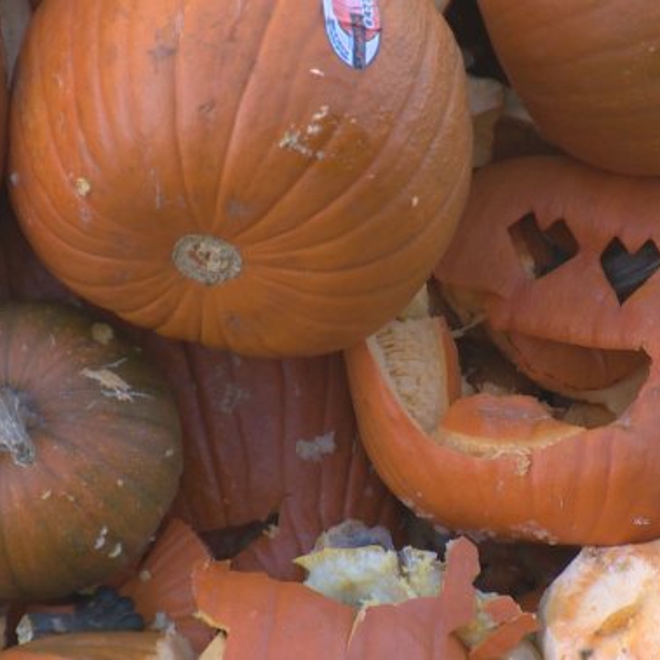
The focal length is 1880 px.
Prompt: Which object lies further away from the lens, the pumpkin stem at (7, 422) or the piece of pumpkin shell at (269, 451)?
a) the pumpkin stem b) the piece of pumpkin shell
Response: b

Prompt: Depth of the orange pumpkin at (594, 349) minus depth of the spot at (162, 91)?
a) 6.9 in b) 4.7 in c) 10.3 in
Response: a

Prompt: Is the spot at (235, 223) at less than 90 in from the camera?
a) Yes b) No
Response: a

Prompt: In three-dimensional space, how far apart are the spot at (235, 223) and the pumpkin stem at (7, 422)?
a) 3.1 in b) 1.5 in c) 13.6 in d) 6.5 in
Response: d

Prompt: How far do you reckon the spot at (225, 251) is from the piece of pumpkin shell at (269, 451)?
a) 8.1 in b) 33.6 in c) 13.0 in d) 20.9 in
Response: a

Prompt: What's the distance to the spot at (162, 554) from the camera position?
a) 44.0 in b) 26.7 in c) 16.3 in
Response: a

